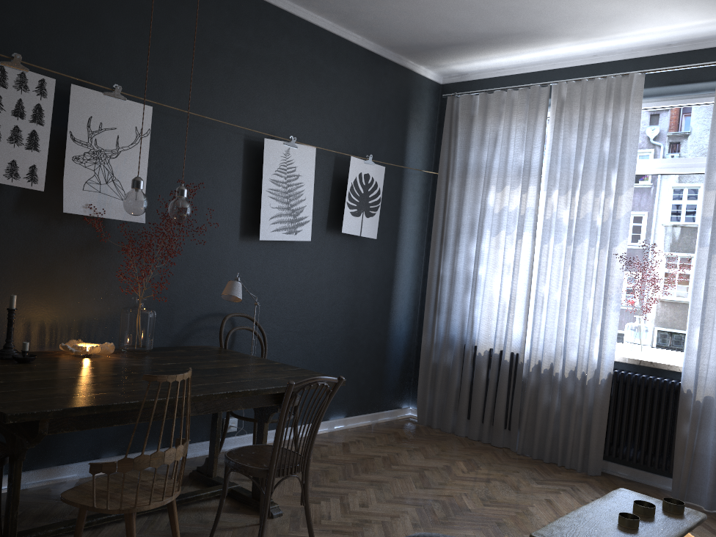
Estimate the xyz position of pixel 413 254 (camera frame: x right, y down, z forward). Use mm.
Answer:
(480, -117, 5654)

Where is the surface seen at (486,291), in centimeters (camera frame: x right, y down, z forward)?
(101, 18, 513)

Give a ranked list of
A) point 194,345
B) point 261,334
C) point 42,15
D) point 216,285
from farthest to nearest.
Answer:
point 261,334 → point 216,285 → point 194,345 → point 42,15

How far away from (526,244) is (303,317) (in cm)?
178

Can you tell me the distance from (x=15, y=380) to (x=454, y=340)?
354 centimetres

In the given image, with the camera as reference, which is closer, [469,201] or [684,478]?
[684,478]

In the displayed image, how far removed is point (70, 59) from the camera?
3355mm

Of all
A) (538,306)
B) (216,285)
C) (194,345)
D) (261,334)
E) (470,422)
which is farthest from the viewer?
(470,422)

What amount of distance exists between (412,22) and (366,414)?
9.90ft

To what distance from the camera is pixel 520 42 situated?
471 centimetres

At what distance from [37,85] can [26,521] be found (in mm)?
2044

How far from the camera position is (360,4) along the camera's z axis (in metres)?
4.30

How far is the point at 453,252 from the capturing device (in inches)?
211

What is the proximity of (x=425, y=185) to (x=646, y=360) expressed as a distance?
2310mm

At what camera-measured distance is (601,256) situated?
4.50m

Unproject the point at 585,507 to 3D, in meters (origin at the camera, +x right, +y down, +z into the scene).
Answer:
(0.78, 0.82, 2.23)

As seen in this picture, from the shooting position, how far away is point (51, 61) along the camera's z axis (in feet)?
10.8

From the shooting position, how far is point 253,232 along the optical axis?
14.2 ft

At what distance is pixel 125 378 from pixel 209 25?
227 centimetres

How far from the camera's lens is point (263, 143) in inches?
171

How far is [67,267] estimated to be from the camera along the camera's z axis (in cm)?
342

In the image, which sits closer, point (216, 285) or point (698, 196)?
point (216, 285)
